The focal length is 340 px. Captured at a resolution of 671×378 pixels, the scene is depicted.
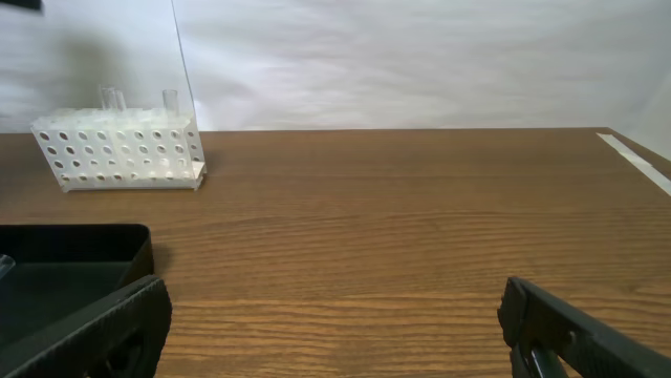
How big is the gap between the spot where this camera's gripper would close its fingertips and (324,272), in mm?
241

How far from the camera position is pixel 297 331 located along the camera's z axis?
0.279m

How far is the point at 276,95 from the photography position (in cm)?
58.8

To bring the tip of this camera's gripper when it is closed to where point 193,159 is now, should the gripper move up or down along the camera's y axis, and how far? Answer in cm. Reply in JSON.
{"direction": "up", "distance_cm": 7.4}

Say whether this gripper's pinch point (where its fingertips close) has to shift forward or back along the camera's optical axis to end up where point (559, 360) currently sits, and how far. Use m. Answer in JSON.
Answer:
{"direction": "back", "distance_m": 0.027}

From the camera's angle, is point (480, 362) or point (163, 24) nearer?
point (480, 362)

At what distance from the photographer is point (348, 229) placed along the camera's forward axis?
1.278ft

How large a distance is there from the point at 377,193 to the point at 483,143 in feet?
0.833

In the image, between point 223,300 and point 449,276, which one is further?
point 449,276

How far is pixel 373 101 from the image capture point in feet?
1.974

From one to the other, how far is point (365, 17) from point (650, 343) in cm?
51.1

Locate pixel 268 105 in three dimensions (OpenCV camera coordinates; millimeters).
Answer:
(-116, -151, 597)

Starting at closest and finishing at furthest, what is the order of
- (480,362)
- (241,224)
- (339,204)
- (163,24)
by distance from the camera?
(480,362), (241,224), (339,204), (163,24)

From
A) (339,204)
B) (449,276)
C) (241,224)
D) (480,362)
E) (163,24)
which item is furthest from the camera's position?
(163,24)

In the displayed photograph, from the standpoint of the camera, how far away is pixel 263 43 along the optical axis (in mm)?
543

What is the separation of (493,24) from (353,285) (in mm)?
476

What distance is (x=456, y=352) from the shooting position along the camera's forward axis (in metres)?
0.266

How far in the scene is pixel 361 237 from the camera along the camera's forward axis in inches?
14.87

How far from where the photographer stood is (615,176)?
49.8 centimetres

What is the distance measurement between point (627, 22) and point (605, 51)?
0.153 feet

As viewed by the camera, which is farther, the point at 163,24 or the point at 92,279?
the point at 163,24

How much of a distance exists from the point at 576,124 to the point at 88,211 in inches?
31.80

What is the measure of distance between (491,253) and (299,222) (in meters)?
0.212

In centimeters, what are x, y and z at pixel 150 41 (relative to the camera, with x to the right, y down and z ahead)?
(-29.0, -23.6, 53.1)

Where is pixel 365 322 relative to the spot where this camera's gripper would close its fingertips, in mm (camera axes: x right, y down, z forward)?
(25, 80, 189)

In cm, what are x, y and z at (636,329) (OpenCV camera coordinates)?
(25.2, 11.4, 28.4)

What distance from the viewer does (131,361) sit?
0.085 metres
